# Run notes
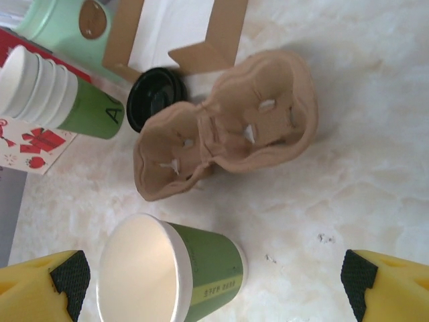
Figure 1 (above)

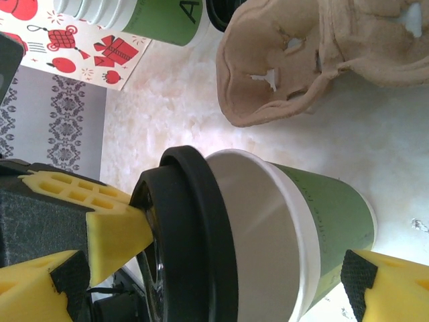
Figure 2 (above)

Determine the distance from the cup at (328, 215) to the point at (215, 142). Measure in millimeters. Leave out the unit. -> 196
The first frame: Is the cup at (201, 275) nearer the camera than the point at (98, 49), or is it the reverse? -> cup at (201, 275)
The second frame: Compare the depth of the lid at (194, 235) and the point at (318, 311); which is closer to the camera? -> lid at (194, 235)
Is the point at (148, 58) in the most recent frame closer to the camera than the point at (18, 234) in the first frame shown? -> yes
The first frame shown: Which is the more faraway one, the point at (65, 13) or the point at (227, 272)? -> point at (65, 13)
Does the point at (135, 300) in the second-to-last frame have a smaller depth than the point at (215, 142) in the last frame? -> yes
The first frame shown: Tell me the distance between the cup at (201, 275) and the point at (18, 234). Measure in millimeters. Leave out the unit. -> 584
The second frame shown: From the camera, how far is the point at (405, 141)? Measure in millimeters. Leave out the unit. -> 163
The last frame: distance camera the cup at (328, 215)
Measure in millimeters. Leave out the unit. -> 120
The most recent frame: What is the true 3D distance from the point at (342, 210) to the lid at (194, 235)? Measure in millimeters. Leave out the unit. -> 84
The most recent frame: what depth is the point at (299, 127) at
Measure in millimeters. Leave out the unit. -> 220
